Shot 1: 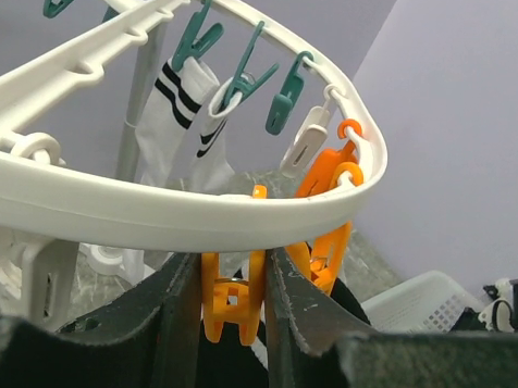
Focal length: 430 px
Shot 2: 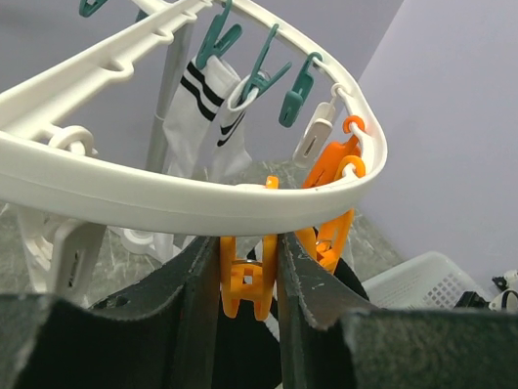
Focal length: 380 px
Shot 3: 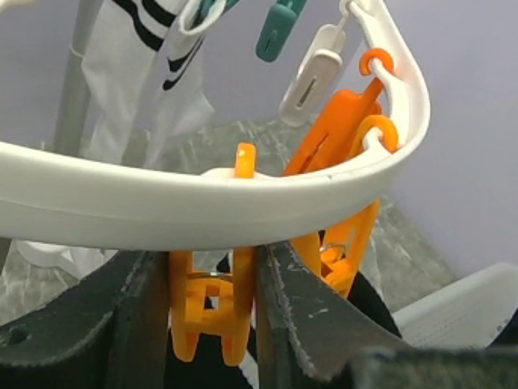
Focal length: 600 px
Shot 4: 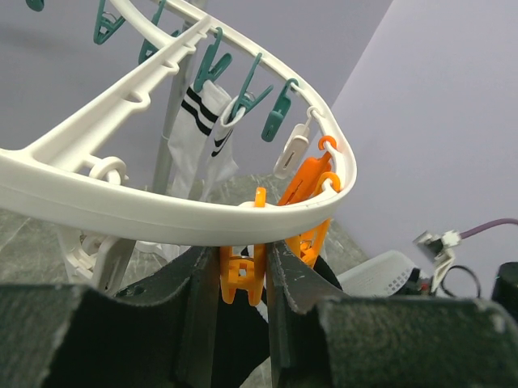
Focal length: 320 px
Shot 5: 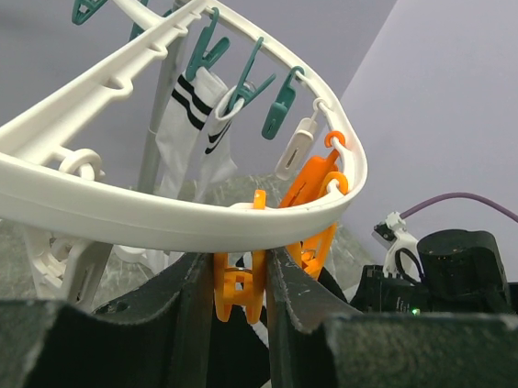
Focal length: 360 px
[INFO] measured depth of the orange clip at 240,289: 140 mm
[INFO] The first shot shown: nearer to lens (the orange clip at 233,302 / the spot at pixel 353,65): the orange clip at 233,302
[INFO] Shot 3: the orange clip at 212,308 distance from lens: 143 mm
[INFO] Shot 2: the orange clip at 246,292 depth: 142 mm
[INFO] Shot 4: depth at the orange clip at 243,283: 140 mm
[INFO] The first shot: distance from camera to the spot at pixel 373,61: 891 mm
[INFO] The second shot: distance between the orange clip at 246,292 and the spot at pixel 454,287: 683 mm
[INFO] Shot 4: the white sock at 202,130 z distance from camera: 385 mm
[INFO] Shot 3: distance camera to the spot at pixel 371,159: 151 mm
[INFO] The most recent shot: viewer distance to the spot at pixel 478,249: 338 mm
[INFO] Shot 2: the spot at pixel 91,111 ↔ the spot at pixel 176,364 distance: 647 mm
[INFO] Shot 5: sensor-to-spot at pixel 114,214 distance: 87 mm
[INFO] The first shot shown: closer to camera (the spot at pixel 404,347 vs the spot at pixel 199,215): the spot at pixel 404,347
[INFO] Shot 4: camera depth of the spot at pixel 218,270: 125 mm
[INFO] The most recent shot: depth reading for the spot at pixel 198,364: 100 mm
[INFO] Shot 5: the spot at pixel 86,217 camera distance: 86 mm
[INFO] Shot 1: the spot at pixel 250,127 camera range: 862 mm
